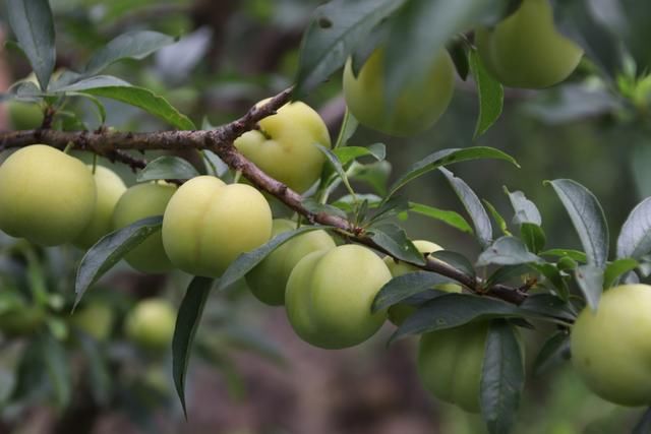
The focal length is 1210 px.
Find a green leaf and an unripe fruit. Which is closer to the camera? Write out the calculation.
Green leaf: at (187, 331), depth ≈ 51.7 cm
Unripe fruit: at (409, 98), depth ≈ 45.7 cm
Depths: 45.7 < 51.7
Closer to the camera: unripe fruit
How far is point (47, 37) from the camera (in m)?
0.542
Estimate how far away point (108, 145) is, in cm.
53.2
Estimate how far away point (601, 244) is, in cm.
49.3
